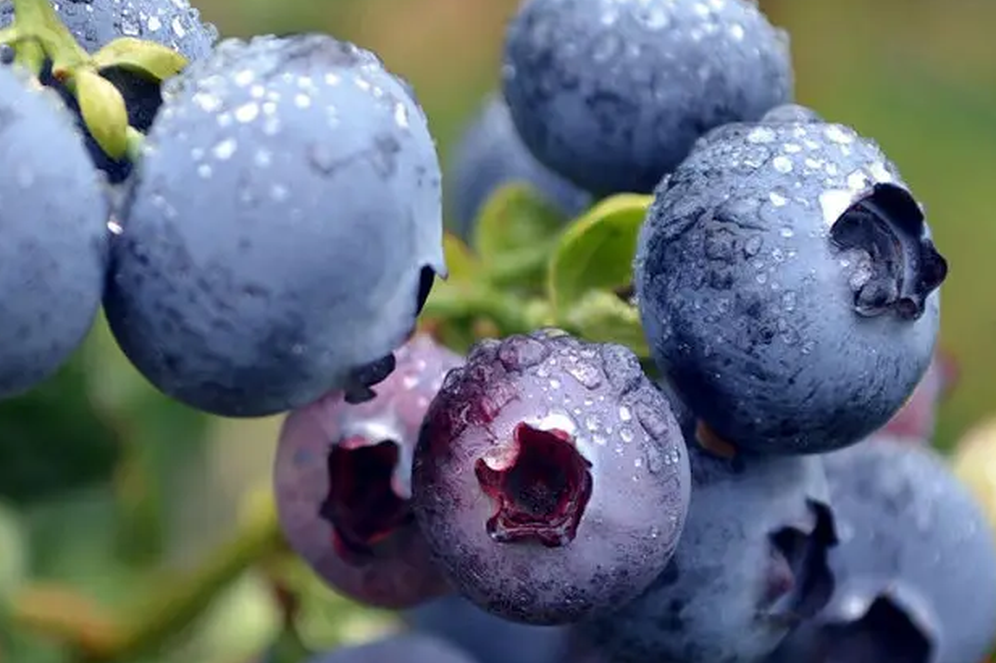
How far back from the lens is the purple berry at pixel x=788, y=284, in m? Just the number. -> 0.112
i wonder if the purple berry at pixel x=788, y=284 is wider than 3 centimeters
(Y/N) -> N
